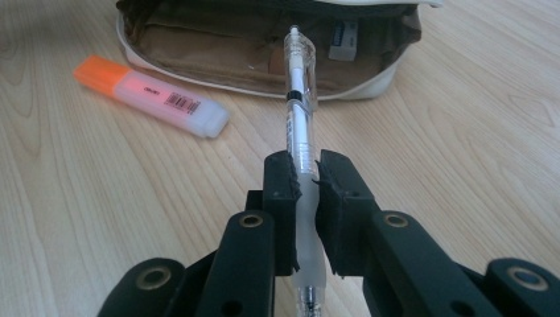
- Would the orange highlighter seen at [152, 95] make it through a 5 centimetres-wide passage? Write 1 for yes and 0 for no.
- 1
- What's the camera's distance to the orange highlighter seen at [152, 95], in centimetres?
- around 19.1 centimetres
